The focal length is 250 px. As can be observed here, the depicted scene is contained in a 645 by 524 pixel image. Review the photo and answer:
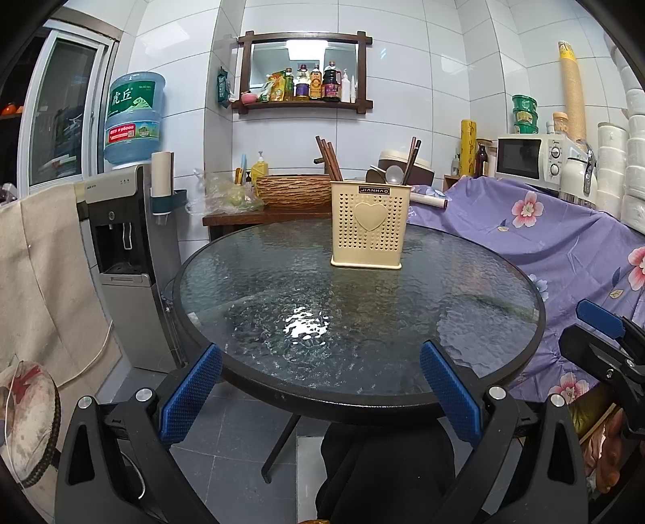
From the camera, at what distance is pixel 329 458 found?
274 millimetres

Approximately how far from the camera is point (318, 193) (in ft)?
3.21

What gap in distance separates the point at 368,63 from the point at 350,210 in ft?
4.27

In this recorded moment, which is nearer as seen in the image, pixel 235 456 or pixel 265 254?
pixel 265 254

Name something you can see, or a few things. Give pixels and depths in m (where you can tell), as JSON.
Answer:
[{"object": "utensil holder", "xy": [370, 224], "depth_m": 0.423}, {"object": "glass counter", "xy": [476, 290]}]

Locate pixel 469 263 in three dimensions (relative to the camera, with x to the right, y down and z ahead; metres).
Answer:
(0.336, -0.019, 0.495)

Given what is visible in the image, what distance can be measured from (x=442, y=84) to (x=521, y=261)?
1250 mm

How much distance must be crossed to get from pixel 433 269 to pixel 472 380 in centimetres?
42.5

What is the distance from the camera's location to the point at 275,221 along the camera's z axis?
3.127 feet

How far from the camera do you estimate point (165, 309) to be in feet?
2.85

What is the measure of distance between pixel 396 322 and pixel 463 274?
0.792 feet

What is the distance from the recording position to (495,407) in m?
0.06

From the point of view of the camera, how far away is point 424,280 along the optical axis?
41.3cm

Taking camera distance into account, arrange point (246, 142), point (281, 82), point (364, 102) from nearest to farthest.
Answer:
1. point (281, 82)
2. point (364, 102)
3. point (246, 142)

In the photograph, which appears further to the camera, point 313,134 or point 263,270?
point 313,134

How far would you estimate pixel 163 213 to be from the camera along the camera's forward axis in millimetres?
756

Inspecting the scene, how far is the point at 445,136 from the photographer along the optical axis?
1.25 meters

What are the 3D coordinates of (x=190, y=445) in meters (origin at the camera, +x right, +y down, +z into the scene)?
(-0.501, 0.663, 0.666)
